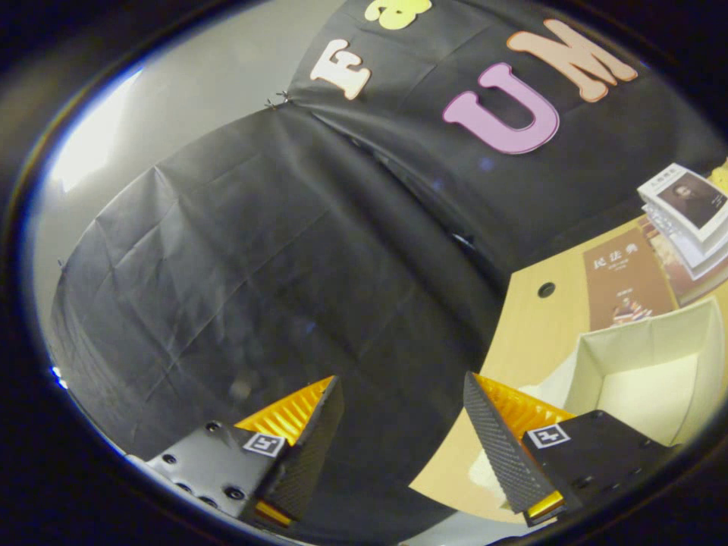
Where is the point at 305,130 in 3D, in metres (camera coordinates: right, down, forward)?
(-0.262, -0.664, 0.839)

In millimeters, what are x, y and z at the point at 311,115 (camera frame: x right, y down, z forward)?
(-260, -771, 850)

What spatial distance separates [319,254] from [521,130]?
725 mm

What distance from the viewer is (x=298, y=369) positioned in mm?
571

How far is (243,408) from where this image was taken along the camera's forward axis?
0.48 m

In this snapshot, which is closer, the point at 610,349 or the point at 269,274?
the point at 610,349

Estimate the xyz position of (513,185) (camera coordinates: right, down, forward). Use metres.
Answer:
(0.453, -0.324, 0.629)

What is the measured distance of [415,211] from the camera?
801 mm

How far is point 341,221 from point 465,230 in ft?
1.41

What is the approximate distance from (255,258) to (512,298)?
0.75 m

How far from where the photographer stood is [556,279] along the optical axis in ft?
1.66

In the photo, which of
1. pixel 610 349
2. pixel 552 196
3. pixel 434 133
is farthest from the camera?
pixel 434 133

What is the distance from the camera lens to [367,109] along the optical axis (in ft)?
2.42

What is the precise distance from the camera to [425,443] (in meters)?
0.56

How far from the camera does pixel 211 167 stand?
69.3cm

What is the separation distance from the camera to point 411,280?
29.46 inches

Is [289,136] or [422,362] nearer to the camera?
[422,362]

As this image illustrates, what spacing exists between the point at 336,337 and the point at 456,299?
1.351 feet

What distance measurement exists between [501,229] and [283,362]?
32.43 inches

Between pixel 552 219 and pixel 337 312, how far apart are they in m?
0.73

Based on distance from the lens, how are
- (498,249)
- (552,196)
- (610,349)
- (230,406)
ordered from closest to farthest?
(610,349)
(230,406)
(552,196)
(498,249)

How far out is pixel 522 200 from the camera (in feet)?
2.10

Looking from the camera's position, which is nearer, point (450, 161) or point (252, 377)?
point (252, 377)
